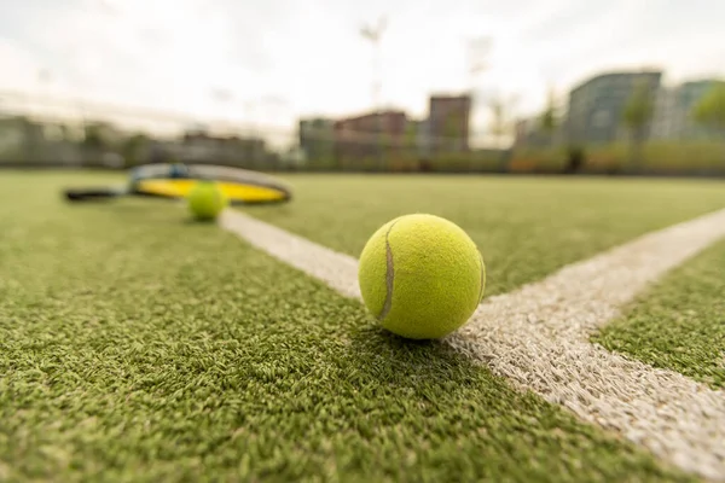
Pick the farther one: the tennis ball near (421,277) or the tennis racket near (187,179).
The tennis racket.

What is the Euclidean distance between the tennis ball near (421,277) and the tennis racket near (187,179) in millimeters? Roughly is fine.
670 mm.

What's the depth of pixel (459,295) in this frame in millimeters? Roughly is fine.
254 mm.

